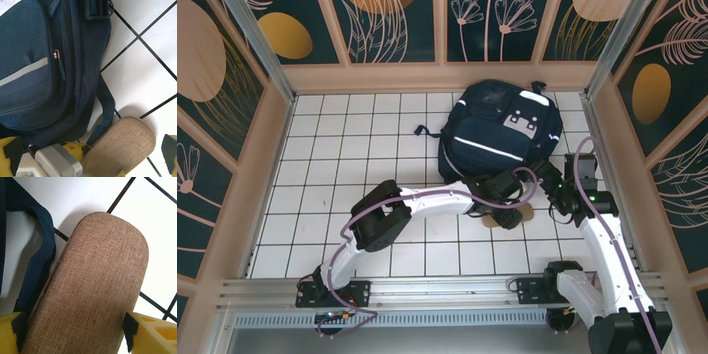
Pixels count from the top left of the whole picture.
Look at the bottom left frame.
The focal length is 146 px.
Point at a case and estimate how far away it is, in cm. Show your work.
Pixel: (99, 280)
Edges: (49, 277), (133, 308)
Span in the image = √((133 - 49)² + (308 - 277)²) = 90 px
Physical span ≈ 6.0 cm
Depth = focal length × physical span / span in the image = 146 × 6.0 / 90 = 9.7 cm
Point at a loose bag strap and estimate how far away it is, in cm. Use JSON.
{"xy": [40, 261], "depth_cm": 10.7}
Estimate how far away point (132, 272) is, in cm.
9.7
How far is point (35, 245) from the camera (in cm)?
12.1
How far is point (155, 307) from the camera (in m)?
0.135
